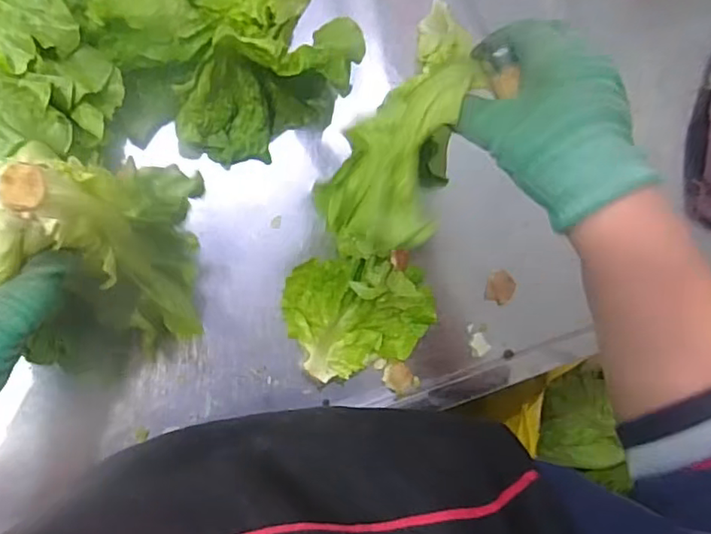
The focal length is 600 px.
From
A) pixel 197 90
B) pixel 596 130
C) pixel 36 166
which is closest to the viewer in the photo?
pixel 36 166

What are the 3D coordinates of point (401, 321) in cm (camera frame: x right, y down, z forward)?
(3.4, 4.6, 48.2)

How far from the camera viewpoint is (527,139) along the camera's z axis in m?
0.34

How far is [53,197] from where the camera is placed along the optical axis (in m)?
0.26

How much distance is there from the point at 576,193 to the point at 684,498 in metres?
0.17

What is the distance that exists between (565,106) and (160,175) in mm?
218

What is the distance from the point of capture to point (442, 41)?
512 millimetres

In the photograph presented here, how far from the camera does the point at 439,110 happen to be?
37.0cm

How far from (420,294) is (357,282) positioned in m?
0.05

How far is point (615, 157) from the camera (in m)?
0.33

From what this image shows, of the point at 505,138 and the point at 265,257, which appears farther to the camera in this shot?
the point at 265,257

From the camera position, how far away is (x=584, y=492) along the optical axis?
0.23m

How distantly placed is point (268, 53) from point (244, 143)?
0.284ft

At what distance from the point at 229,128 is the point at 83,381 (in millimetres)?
215

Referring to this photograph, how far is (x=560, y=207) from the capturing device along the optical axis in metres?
0.34

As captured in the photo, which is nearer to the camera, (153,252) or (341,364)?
(153,252)

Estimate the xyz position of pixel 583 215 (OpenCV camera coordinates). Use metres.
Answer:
(0.116, -0.024, 0.332)

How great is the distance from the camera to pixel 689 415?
0.34 meters

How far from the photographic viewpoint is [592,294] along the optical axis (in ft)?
1.19

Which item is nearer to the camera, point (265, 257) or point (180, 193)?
point (180, 193)

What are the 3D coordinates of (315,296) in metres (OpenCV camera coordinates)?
(-0.033, 0.024, 0.458)

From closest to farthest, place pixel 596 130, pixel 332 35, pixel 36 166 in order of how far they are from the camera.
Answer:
pixel 36 166, pixel 596 130, pixel 332 35

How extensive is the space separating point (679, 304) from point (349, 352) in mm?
224
